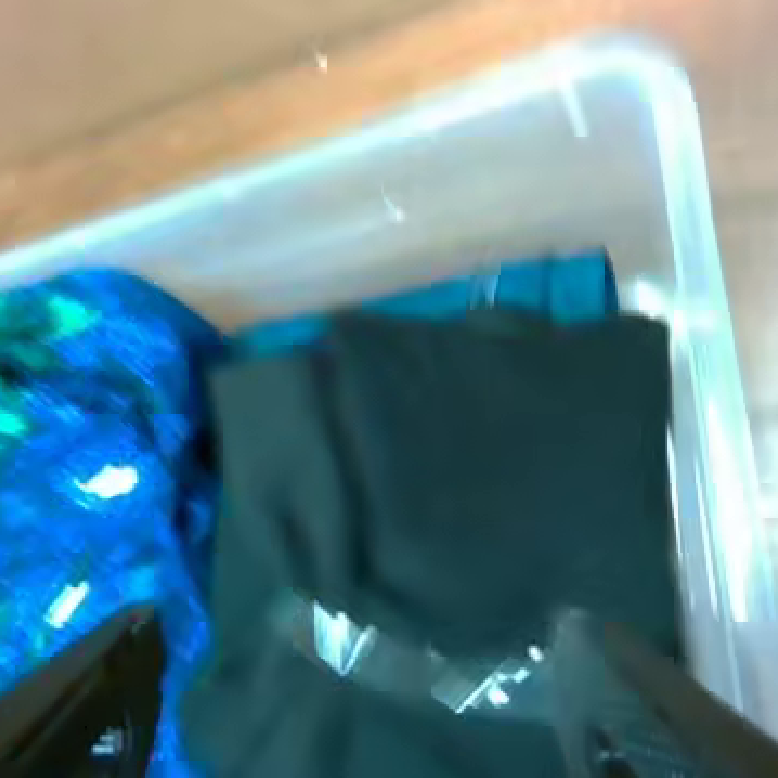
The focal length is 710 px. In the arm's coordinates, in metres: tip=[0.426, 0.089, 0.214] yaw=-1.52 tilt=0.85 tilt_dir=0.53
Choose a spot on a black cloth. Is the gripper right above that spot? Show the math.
Black cloth: pixel (451, 475)
Spot straight below the gripper: (614, 617)
Error right in the image: about -0.040 m
Error up in the image: about 0.049 m
Image right, in the arm's axes = (cos(yaw), sin(yaw)) = (cos(-1.52), sin(-1.52)) = (0.051, -0.999)
Image up, in the arm's axes = (-sin(yaw), cos(yaw)) = (0.999, 0.051)
Move = error right * image right + error up * image up = -0.040 * (0.051, -0.999) + 0.049 * (0.999, 0.051) = (0.047, 0.042) m
Goal = tip + move = (0.426, 0.089) + (0.047, 0.042) = (0.473, 0.131) m
Distance to move = sqrt(0.047^2 + 0.042^2) = 0.063 m
Lined up (within 0.02 m)? 0.063 >= 0.02, so no
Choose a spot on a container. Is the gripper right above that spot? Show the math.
Container: pixel (716, 410)
Spot straight below the gripper: (614, 617)
Error right in the image: about 0.047 m
Error up in the image: about 0.052 m
Image right, in the arm's axes = (cos(yaw), sin(yaw)) = (cos(-1.52), sin(-1.52)) = (0.051, -0.999)
Image up, in the arm's axes = (-sin(yaw), cos(yaw)) = (0.999, 0.051)
Move = error right * image right + error up * image up = 0.047 * (0.051, -0.999) + 0.052 * (0.999, 0.051) = (0.054, -0.044) m
Goal = tip + move = (0.426, 0.089) + (0.054, -0.044) = (0.480, 0.045) m
Distance to move = sqrt(0.054^2 + (-0.044)^2) = 0.070 m
Lined up (within 0.02 m)? 0.070 >= 0.02, so no
